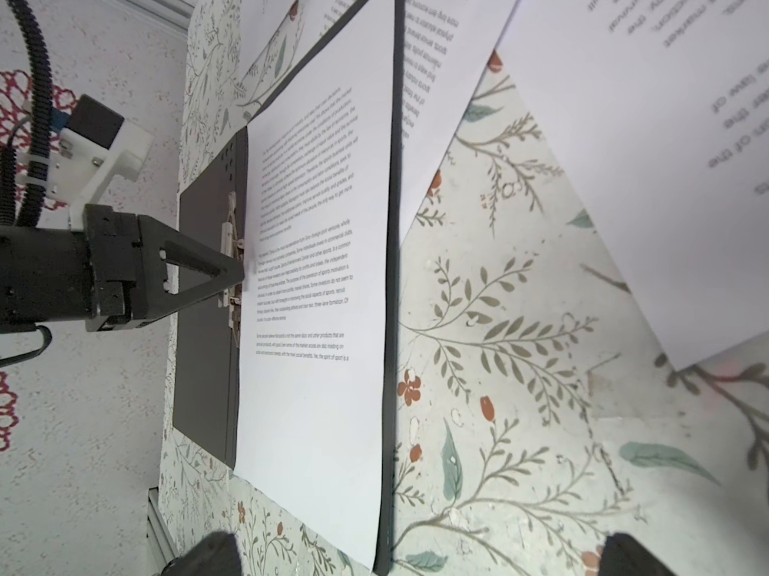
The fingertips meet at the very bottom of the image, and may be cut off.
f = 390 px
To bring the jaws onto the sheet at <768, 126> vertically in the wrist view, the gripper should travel 9 cm up.
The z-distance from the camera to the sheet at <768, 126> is 10 cm.
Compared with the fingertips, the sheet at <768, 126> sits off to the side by 9 cm right.
